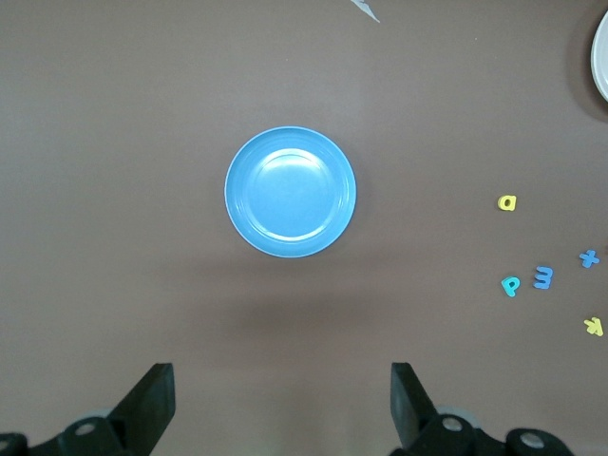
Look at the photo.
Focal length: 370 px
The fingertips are 16.8 in off the table.
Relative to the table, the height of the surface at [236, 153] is 0.0 in.
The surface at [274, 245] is 0.7 in above the table.
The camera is 22.8 in above the table.
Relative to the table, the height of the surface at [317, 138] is 0.7 in.
